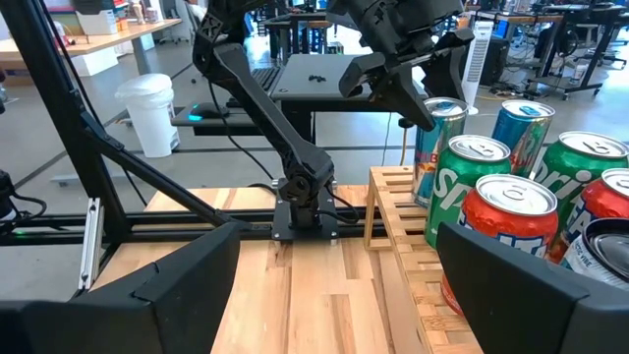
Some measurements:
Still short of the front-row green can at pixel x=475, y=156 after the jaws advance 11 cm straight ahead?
yes
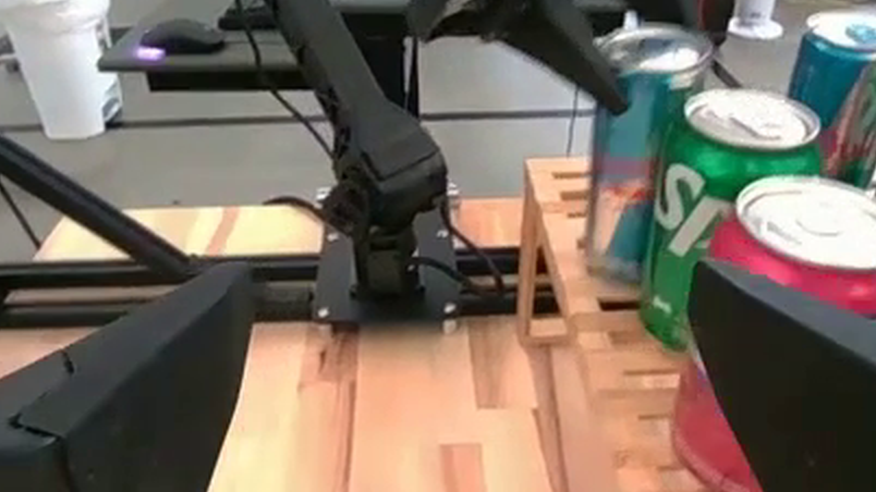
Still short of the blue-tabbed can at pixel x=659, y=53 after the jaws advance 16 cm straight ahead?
yes
